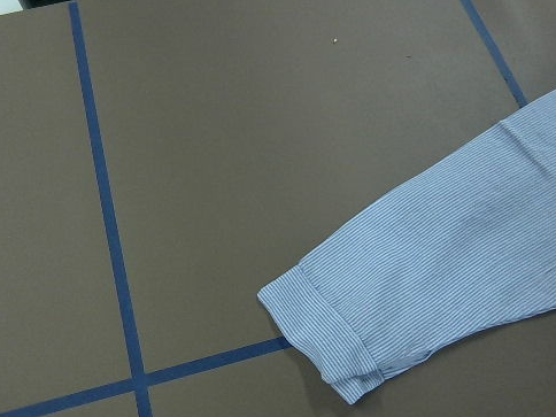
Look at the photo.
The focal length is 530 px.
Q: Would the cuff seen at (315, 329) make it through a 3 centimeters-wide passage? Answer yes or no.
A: no
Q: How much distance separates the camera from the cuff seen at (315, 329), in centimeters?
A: approximately 41.8 centimeters
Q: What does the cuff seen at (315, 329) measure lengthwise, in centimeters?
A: approximately 11.2 centimeters
